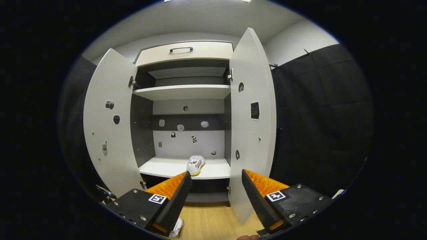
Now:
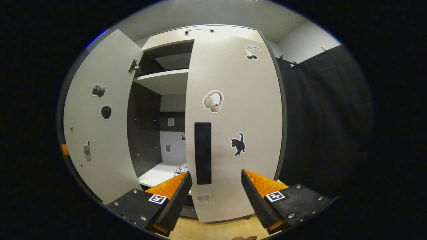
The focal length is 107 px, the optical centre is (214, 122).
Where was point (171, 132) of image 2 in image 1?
[162, 131]
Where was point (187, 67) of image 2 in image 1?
[176, 78]
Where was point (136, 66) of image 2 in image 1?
[133, 81]
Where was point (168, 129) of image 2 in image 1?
[159, 129]
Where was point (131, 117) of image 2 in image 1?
[132, 121]
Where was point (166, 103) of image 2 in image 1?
[157, 107]
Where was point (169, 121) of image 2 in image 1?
[160, 122]
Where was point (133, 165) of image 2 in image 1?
[135, 158]
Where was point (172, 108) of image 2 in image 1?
[163, 111]
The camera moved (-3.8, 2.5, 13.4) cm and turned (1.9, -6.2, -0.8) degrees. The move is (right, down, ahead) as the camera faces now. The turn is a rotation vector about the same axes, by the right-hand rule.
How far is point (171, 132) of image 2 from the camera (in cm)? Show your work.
Match in image 1: (162, 131)
Lens distortion: too large to triangulate
Estimated depth ≈ 55.5 cm
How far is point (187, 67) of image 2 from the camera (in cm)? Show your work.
Match in image 1: (176, 78)
Lens distortion: too large to triangulate
Estimated depth ≈ 51.6 cm
